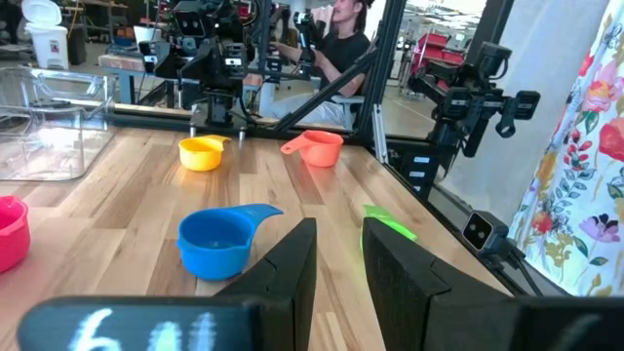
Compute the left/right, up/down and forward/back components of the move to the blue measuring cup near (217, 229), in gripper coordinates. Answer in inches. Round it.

Move the gripper 5 in left, 5 in down and 9 in forward.

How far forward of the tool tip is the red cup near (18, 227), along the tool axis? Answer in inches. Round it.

Approximately 6 in.

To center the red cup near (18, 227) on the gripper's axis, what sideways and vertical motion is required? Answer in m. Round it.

Aligning the claw with the red cup near (18, 227) in the tool frame takes 0.28 m left and 0.08 m down.

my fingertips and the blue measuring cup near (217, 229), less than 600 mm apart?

yes

